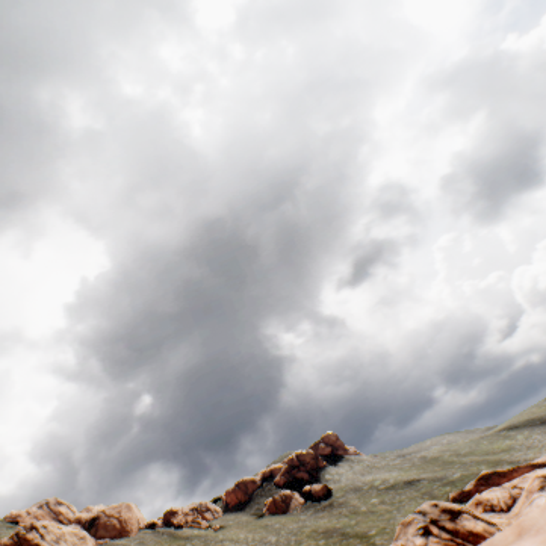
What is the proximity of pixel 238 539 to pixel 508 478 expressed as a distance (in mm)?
42083

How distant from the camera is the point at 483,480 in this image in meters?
79.9

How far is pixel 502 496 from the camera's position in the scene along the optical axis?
227 feet

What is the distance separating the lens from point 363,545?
69920 millimetres

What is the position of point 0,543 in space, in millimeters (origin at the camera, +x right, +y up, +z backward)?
(-45874, -44255, -79413)

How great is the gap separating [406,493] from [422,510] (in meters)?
31.1

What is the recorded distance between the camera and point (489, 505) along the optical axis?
67.4 metres

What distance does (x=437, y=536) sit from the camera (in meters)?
53.4

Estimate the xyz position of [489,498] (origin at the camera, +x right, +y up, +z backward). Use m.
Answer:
(25.94, -27.56, -68.25)

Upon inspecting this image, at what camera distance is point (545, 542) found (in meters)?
3.60

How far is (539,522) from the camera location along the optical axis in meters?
3.92

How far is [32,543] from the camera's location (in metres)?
79.1

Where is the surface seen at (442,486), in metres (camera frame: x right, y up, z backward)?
(25.99, -33.70, -86.93)

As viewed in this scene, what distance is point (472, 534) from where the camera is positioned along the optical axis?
175ft
